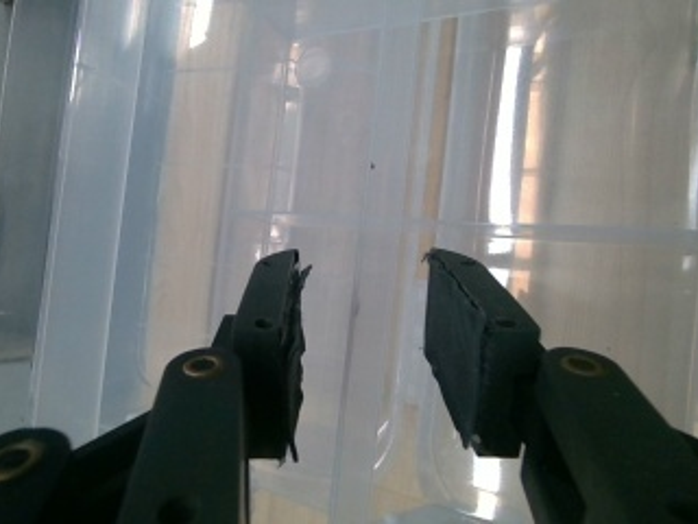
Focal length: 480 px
Relative to the camera, is the point at [217, 88] farther off than the point at [465, 46]?
Options: No | Yes
-> Yes
If I'm looking through this camera, how far away is the point at [435, 84]?
Options: 57.9 centimetres | 30.5 centimetres
-> 30.5 centimetres
Can you measure the point at [631, 265] to the point at [465, 46]?
Options: 29.3 centimetres | 16.1 centimetres
-> 16.1 centimetres
From the camera, how far is the point at [478, 173]?
Options: 29.1 centimetres | 55.8 centimetres
-> 29.1 centimetres
